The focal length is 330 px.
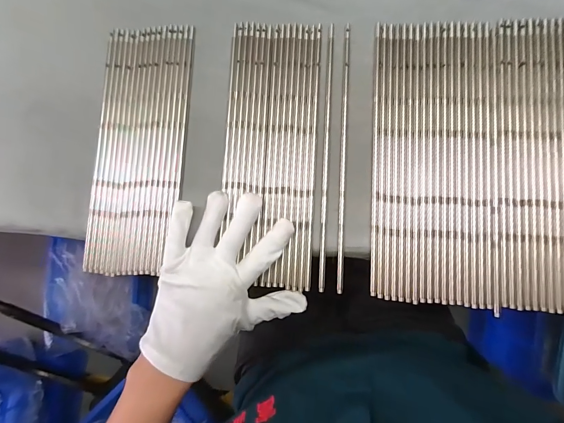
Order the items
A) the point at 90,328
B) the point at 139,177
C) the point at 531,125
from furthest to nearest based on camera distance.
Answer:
the point at 90,328 > the point at 139,177 > the point at 531,125

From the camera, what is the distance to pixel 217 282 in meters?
0.288

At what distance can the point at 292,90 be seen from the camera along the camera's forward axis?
1.051ft

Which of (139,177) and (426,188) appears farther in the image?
(139,177)

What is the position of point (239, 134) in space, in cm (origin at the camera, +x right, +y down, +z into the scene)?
(-4.2, -7.6, 32.4)

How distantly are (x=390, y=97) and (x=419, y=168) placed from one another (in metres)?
0.072

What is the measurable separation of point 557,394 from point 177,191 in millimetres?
739

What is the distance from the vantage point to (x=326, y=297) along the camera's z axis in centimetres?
50.4

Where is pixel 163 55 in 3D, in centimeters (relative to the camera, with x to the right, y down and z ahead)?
(-12.3, -16.2, 34.0)

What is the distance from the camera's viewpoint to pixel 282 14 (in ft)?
1.084

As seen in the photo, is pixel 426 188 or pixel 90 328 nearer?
pixel 426 188

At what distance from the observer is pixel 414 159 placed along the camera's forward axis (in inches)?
11.78

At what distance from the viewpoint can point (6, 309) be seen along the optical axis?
825 millimetres

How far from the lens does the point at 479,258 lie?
0.283 meters

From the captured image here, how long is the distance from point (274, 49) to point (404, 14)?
12.7cm

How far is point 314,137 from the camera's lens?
31.5cm

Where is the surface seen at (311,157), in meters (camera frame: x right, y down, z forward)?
(0.029, -0.051, 0.314)

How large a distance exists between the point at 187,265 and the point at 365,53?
26.0 centimetres

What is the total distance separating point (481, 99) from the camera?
0.293 meters

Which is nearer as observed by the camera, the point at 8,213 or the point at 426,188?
the point at 426,188

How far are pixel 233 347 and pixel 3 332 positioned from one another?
96.3 cm

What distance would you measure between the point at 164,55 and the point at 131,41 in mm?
43

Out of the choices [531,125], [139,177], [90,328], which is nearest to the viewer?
[531,125]
